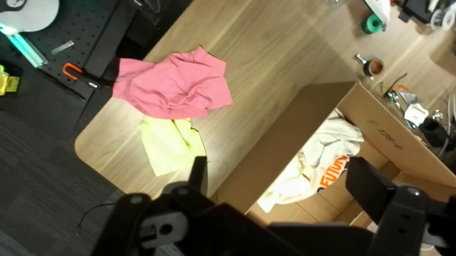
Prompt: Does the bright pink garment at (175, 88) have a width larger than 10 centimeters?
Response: Yes.

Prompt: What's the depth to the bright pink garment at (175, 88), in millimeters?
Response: 704

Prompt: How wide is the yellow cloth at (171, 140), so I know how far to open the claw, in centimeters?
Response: 15.9

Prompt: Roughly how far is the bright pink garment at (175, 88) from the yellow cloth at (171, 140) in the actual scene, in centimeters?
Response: 14.4

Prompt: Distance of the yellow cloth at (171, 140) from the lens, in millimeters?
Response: 715

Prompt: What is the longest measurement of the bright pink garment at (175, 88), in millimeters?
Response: 309

